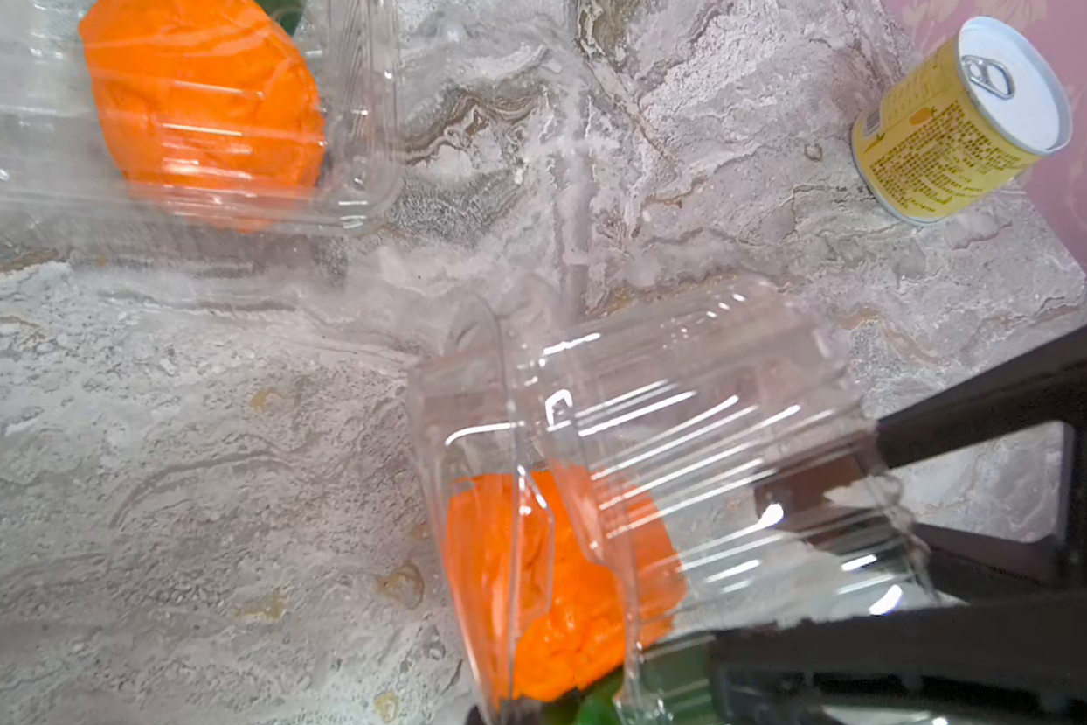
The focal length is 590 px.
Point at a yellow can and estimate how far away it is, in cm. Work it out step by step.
Position in the image: (962, 120)
Opposite edges: (911, 70), (1007, 184)
Apparent span = √((1007 − 911)² + (184 − 70)²) = 149 px
True span ≈ 7.2 cm
Distance = focal length × true span / apparent span = 590 × 7.2 / 149 = 28.5 cm
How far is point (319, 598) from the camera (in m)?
0.19
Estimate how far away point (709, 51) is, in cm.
32.0
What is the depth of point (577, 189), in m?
0.27
